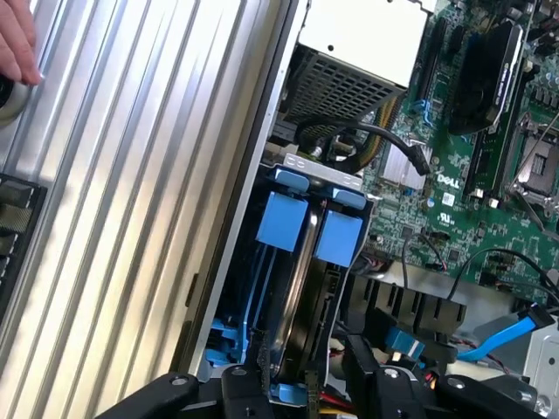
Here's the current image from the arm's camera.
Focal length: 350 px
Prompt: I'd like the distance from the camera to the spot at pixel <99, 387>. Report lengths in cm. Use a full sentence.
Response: The image puts the spot at pixel <99, 387> at a depth of 30.5 centimetres.

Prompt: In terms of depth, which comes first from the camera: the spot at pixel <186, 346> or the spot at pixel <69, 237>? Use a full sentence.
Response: Comparing how far the spot at pixel <186, 346> and the spot at pixel <69, 237> are from the camera, the nearer is the spot at pixel <186, 346>.

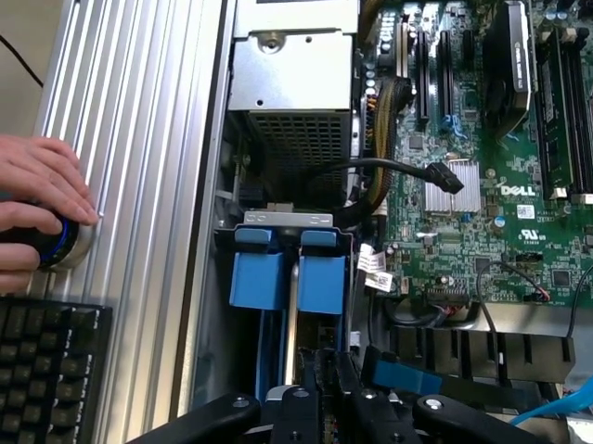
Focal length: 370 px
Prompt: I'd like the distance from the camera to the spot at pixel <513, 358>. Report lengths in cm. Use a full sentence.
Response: The image puts the spot at pixel <513, 358> at a depth of 21.1 centimetres.

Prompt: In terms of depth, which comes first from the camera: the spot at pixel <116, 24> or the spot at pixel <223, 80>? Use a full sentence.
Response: Comparing how far the spot at pixel <116, 24> and the spot at pixel <223, 80> are from the camera, the nearer is the spot at pixel <223, 80>.

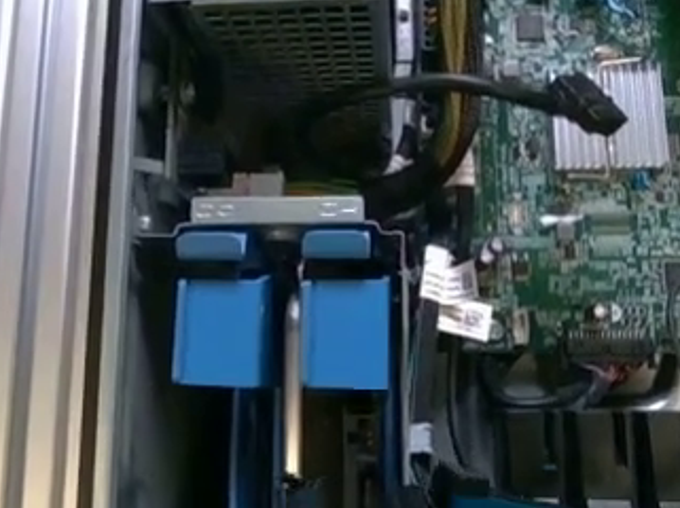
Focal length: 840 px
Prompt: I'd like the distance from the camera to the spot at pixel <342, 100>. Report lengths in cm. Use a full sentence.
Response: The image puts the spot at pixel <342, 100> at a depth of 27.6 centimetres.

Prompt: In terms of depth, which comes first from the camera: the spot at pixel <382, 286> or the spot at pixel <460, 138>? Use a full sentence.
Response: Comparing how far the spot at pixel <382, 286> and the spot at pixel <460, 138> are from the camera, the nearer is the spot at pixel <382, 286>.

